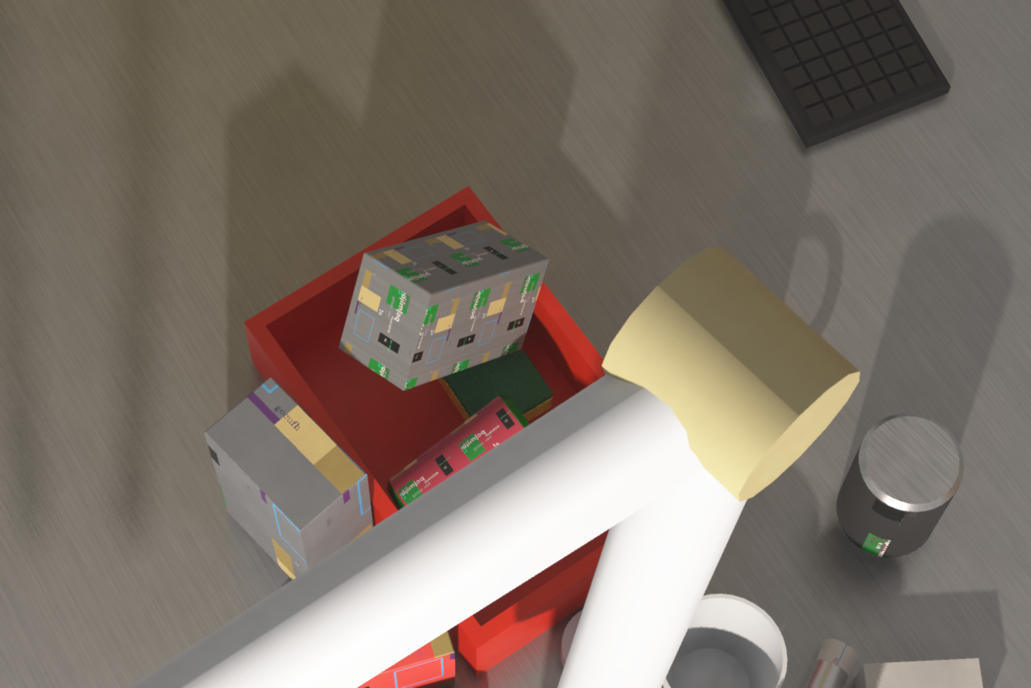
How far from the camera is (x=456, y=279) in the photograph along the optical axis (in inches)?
59.71

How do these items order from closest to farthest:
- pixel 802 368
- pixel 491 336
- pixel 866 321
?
pixel 802 368, pixel 491 336, pixel 866 321

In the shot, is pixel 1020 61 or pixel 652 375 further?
pixel 1020 61

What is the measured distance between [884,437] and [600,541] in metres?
0.226

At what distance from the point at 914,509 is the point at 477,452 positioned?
308 millimetres

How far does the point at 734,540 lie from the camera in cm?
161.6

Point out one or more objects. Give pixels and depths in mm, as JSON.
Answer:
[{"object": "can", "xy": [899, 485], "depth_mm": 1519}]

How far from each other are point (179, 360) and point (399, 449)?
0.604 ft

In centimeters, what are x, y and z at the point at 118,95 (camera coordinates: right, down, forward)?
(-32.1, -20.0, 175.9)

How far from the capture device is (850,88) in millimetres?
1756

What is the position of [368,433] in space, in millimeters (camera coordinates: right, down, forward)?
(-111, 67, 1641)

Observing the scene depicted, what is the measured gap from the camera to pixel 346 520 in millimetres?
1501

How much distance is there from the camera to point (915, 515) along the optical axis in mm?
1522

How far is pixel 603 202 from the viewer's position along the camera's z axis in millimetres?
1729

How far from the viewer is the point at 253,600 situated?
1589 millimetres

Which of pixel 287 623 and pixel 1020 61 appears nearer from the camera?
pixel 287 623

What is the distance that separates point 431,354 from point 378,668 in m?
0.656

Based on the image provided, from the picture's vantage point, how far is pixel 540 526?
843 mm
